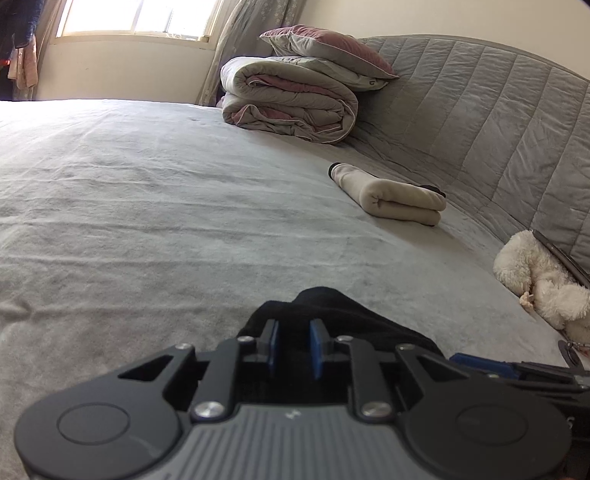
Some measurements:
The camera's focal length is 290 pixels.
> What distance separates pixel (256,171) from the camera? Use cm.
49.7 cm from the camera.
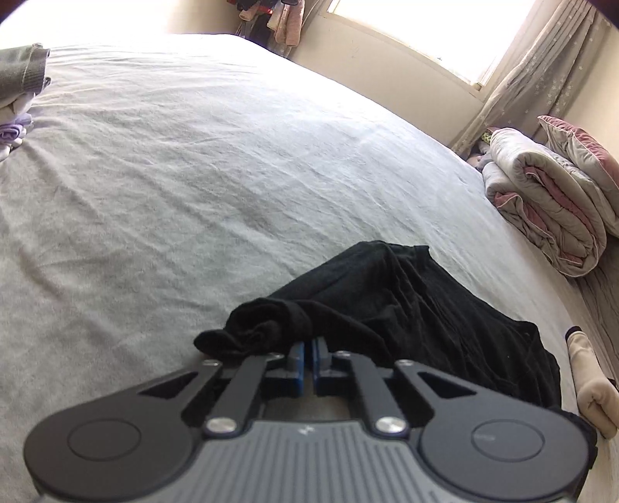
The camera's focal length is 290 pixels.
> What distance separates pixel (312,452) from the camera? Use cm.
5.2 cm from the camera.
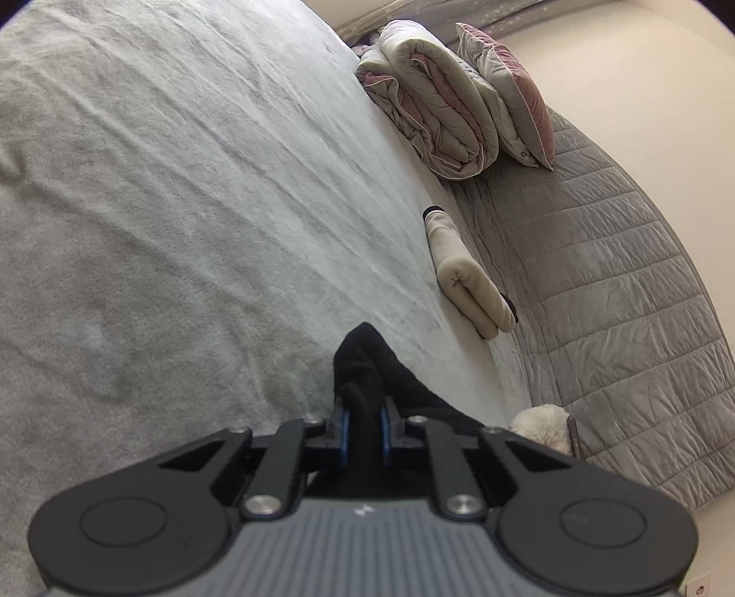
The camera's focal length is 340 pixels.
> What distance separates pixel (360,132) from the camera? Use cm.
48.7 cm from the camera.
